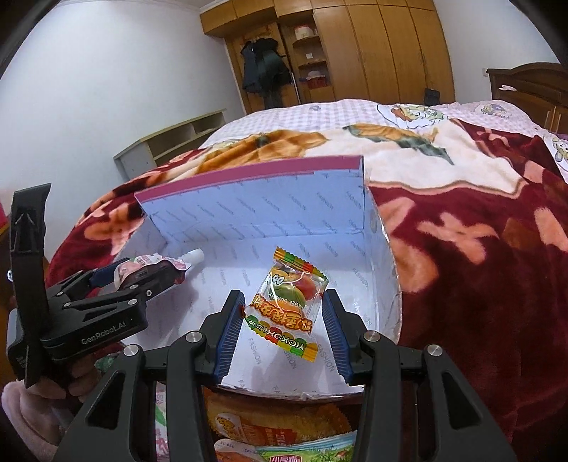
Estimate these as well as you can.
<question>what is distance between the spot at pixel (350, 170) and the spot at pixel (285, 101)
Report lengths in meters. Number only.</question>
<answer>3.23</answer>
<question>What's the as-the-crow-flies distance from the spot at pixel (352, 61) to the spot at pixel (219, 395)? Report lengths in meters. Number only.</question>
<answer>2.87</answer>
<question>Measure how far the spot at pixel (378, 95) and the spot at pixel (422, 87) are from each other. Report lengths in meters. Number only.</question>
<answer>0.61</answer>
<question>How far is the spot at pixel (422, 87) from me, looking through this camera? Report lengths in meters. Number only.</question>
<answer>1.74</answer>
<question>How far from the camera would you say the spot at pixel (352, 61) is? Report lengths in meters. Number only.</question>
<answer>1.82</answer>
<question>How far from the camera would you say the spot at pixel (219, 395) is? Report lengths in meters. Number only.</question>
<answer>0.11</answer>
